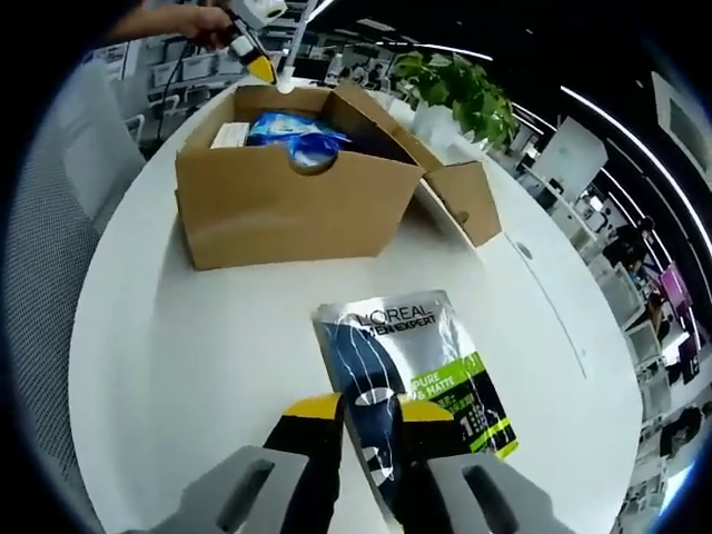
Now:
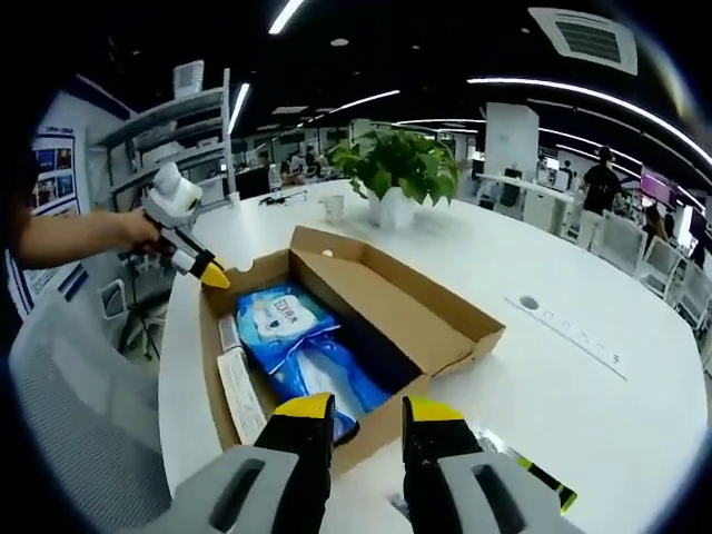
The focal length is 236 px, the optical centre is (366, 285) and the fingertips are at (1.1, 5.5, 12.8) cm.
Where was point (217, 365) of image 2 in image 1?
[218, 131]
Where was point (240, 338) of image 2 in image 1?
[248, 133]
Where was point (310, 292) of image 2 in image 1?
[334, 126]
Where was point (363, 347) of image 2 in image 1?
[367, 150]
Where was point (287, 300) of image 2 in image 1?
[308, 126]
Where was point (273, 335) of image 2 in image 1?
[282, 132]
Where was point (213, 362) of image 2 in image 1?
[213, 130]
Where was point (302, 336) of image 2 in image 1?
[311, 133]
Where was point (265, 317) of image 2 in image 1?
[281, 127]
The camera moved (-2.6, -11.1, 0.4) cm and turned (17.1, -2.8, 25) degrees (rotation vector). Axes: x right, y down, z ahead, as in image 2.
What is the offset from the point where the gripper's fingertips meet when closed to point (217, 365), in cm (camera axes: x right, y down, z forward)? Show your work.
Match in image 1: (218, 131)
Lens distortion: too large to triangulate
Estimated depth ≈ 20.1 cm
Right of the camera ≈ -15.6 cm
Down from the camera ≈ 8.4 cm
From the fingertips = (right, down, depth) − fingertips = (-15.6, 8.4, 20.1) − (1.1, 5.5, 12.8) = (-16.7, 2.9, 7.3) cm
Is that point where the fingertips would close? no
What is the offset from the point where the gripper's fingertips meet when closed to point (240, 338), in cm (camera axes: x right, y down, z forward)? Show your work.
Match in image 1: (248, 133)
Lens distortion: too large to triangulate
Estimated depth ≈ 27.0 cm
Right of the camera ≈ -16.4 cm
Down from the camera ≈ 7.0 cm
From the fingertips = (right, down, depth) − fingertips = (-16.4, 7.0, 27.0) − (1.1, 5.5, 12.8) = (-17.5, 1.5, 14.2) cm
Is that point where the fingertips would close? no
